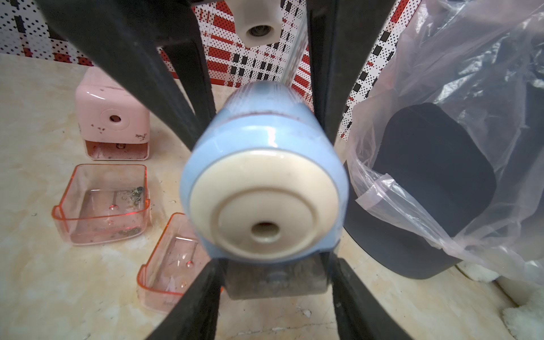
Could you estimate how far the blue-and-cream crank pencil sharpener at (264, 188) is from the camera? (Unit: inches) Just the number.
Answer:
2.0
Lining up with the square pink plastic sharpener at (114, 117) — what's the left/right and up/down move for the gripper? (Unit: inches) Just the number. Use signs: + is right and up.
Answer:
(-6.2, 1.8)
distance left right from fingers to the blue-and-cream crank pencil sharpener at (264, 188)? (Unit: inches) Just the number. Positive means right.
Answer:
-0.1
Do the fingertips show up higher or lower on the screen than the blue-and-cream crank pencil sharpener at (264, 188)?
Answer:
lower
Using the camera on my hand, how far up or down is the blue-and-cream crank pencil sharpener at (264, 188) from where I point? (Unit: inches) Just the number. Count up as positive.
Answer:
2.4
